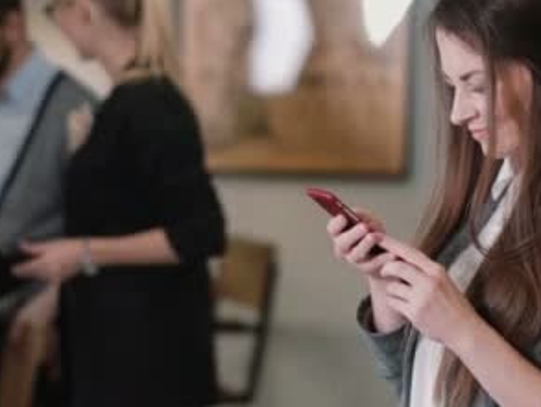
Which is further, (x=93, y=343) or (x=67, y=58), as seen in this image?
(x=67, y=58)

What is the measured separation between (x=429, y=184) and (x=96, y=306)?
2.18m

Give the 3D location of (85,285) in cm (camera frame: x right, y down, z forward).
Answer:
(-34, 15, 341)

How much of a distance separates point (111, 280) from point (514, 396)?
1.64 metres

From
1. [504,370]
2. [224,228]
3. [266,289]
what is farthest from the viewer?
[266,289]

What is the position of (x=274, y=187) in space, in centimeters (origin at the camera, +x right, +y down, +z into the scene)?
(1, -5, 545)

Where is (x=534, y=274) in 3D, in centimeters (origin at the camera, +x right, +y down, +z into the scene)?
(26, 7, 185)

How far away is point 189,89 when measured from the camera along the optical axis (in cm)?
543

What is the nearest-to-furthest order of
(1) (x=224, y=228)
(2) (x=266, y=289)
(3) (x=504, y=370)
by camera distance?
(3) (x=504, y=370), (1) (x=224, y=228), (2) (x=266, y=289)

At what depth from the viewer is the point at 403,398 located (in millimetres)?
2017

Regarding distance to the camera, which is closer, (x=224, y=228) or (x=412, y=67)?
(x=224, y=228)

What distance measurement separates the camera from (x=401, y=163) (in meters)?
5.41

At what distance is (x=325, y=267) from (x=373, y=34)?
306cm

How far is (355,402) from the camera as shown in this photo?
553 cm

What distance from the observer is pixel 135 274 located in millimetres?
3369

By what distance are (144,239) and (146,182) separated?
0.12 meters

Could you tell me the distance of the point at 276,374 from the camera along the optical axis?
218 inches

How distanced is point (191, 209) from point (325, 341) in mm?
2227

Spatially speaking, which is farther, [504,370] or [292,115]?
[292,115]

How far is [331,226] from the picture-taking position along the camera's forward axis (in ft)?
6.36

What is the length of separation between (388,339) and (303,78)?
3.42 m

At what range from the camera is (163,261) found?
3324mm

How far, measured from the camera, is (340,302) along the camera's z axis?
5.46 m
